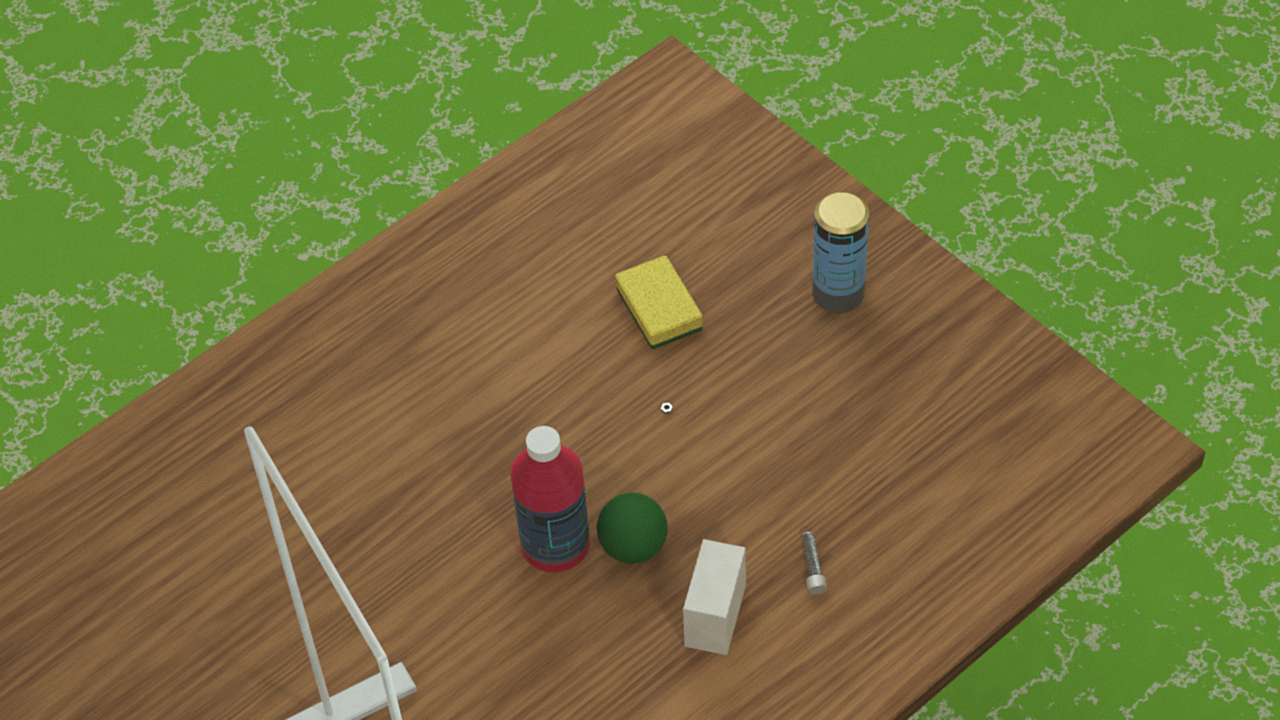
How far from the camera would you say the spot at (341, 706) is?
I'd estimate 2.25 m.

Please report the distance between the lens and the spot at (634, 313).
2.50 m.

Say the depth of the ball seen at (632, 528).
It's about 2.29 m away.

